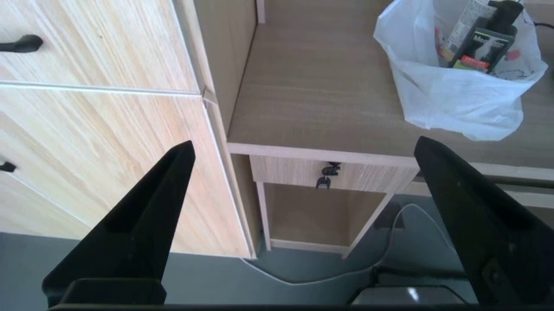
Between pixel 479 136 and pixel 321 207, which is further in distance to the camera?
pixel 321 207

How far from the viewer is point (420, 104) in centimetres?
42.6

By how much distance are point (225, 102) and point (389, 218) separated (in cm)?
89.7

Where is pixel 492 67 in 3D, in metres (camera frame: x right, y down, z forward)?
(0.349, -0.153, 0.465)

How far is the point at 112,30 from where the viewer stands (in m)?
0.275

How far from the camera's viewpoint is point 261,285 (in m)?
0.966

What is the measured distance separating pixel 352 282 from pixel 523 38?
800 millimetres

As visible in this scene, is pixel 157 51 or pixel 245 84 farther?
pixel 245 84

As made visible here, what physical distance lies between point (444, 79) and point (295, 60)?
10.01 inches

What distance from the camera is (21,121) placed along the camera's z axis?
16.26 inches

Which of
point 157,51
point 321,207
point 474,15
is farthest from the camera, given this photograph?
point 321,207

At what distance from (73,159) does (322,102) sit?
430 millimetres

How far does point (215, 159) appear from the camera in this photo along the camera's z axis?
45.0 cm

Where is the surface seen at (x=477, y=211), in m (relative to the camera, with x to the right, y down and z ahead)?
(0.062, 0.015, 0.090)

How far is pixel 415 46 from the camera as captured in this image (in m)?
0.519

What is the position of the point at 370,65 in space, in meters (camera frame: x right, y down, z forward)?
(0.174, -0.178, 0.531)

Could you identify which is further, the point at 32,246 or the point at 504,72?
the point at 32,246

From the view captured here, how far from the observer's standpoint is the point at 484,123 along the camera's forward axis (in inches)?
15.31

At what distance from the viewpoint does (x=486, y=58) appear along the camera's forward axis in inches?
18.07

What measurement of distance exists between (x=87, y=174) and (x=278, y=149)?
0.367 m

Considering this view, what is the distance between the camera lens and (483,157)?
0.419 metres

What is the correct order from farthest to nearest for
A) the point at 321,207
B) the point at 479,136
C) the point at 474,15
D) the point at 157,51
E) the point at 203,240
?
the point at 321,207
the point at 203,240
the point at 474,15
the point at 479,136
the point at 157,51

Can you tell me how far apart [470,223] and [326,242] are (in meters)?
0.873
